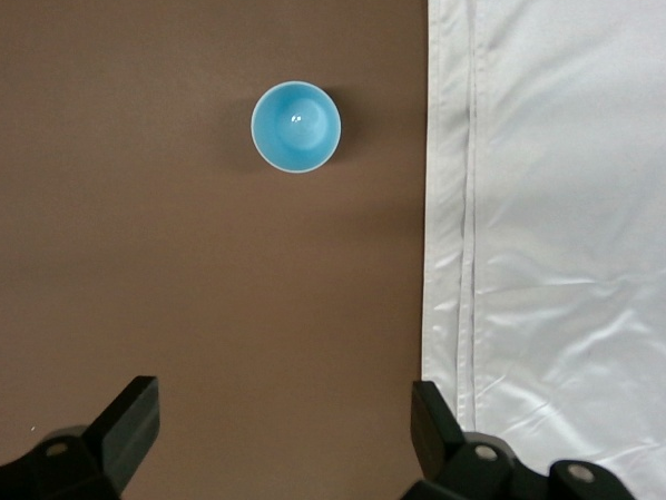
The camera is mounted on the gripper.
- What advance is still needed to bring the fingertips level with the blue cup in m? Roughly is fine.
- 0.29 meters along the approach axis.
